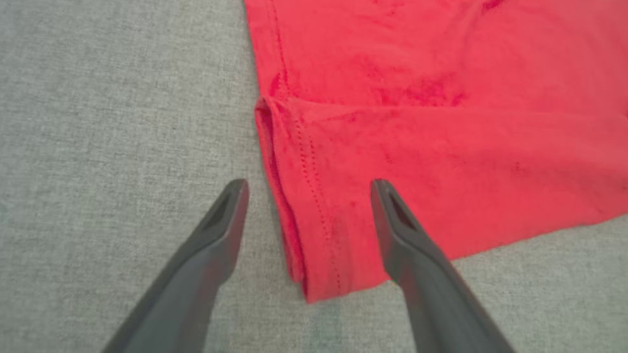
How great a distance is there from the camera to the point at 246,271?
0.411ft

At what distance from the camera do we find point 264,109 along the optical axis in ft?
0.47

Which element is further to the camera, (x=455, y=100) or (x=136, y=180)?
(x=455, y=100)

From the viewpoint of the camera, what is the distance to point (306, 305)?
128 millimetres

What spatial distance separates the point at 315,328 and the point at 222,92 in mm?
113

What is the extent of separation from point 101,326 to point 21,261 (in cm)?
3.8

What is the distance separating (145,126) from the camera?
131 mm

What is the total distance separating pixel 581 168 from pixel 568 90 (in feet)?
0.21

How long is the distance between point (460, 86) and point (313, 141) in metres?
0.10

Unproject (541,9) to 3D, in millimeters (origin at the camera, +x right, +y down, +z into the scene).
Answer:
(173, -127, 237)

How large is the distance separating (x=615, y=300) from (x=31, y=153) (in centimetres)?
29.5

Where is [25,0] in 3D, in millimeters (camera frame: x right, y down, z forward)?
(-139, -86, 137)

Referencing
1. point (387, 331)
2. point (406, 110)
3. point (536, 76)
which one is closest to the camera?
point (387, 331)

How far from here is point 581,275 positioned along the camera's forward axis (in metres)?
0.17

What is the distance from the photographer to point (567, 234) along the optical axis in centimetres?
17.6

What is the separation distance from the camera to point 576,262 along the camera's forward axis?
0.17 m

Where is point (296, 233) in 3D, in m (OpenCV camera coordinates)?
(-0.008, 0.024, 0.132)

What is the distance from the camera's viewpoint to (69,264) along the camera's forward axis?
0.358ft

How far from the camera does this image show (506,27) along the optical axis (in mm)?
217

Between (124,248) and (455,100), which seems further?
(455,100)

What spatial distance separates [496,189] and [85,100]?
0.20 metres

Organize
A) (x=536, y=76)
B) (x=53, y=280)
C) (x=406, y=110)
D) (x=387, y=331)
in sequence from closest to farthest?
(x=53, y=280)
(x=387, y=331)
(x=406, y=110)
(x=536, y=76)

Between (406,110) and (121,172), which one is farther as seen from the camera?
(406,110)
